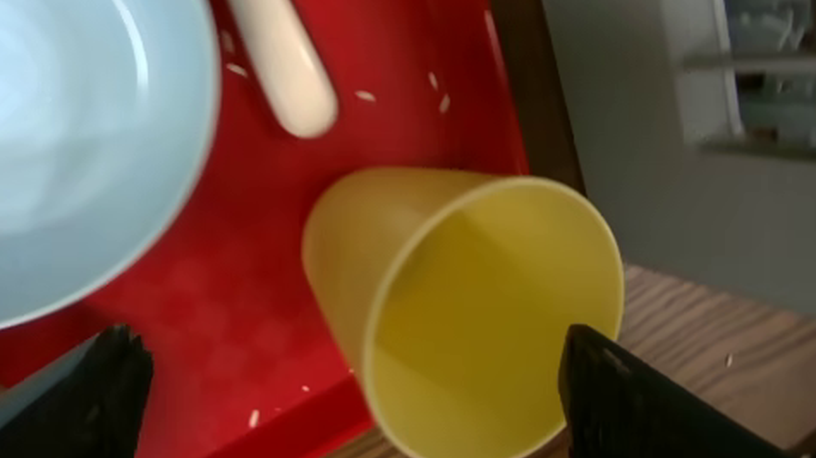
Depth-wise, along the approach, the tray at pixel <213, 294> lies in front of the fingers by 8.2 centimetres.
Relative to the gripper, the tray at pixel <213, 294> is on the left.
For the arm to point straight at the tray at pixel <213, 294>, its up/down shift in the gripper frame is 5.6 centimetres down.
